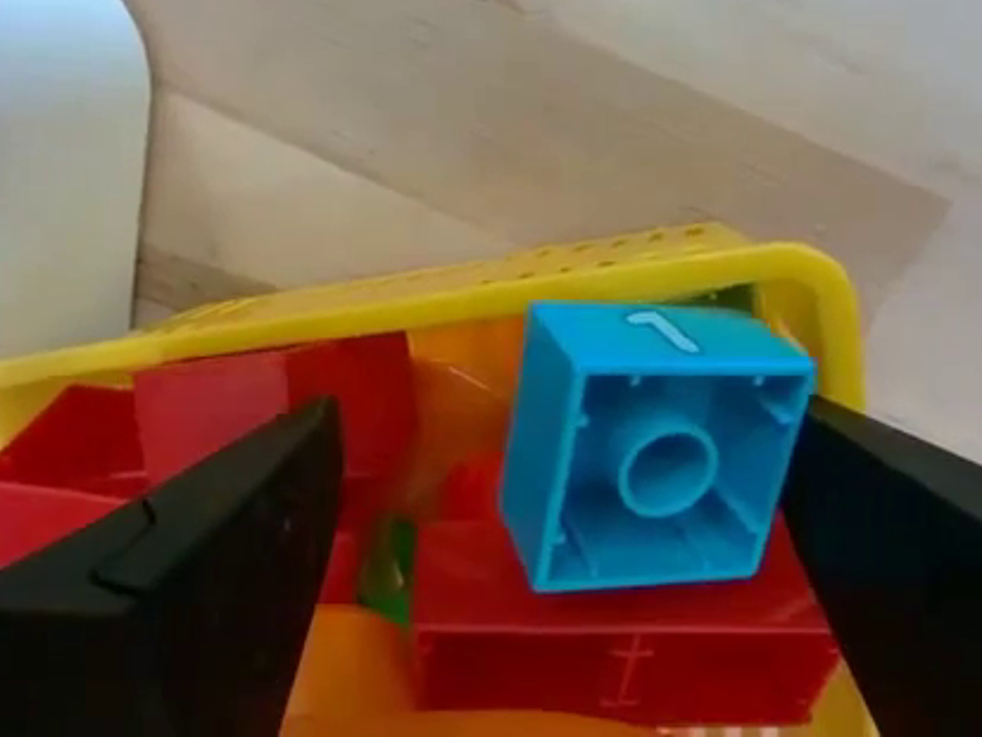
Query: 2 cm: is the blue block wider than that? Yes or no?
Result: yes
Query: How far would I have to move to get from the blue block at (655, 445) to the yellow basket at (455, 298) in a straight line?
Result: distance from the blue block to the yellow basket is roughly 3.4 cm
